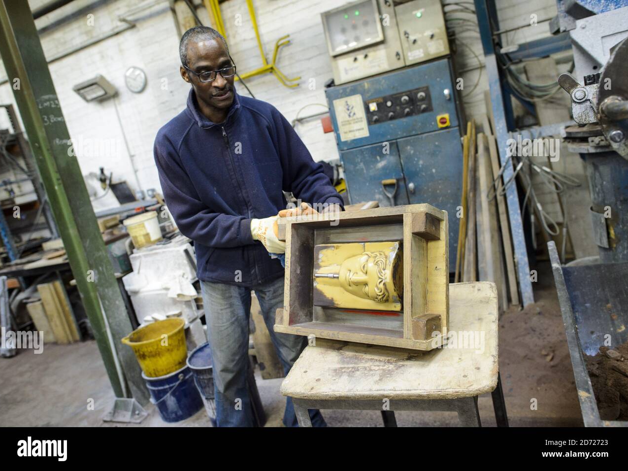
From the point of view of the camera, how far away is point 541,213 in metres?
2.88

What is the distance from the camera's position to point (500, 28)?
3307mm

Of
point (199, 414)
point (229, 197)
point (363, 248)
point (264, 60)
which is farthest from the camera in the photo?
point (264, 60)

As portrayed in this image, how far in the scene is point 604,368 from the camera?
1.41m

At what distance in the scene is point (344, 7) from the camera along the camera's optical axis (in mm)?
3079

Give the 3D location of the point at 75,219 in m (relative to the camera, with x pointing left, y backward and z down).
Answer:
(1.36, -2.57, -0.09)

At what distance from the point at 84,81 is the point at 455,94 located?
149 inches

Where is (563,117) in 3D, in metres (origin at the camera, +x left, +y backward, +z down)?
(-1.71, -3.12, -0.81)

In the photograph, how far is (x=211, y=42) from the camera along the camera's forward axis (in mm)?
1572

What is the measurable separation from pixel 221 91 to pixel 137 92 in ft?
11.3

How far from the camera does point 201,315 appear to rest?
3.21 meters

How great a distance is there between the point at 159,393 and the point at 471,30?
10.7 ft

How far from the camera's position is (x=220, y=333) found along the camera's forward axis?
1833 mm

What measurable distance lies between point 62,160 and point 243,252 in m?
1.45

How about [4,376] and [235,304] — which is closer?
[235,304]

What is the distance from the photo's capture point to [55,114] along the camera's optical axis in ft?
8.24

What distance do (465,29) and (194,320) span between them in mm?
2890

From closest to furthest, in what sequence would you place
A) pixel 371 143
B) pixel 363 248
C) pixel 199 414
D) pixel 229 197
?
pixel 363 248
pixel 229 197
pixel 199 414
pixel 371 143

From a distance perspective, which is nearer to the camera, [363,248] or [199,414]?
[363,248]

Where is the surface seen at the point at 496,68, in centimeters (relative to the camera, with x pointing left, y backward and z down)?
(-108, -269, -99)

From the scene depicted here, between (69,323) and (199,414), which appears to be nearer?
(199,414)

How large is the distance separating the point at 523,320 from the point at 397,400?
1963mm

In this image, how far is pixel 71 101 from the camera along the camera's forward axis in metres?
5.03
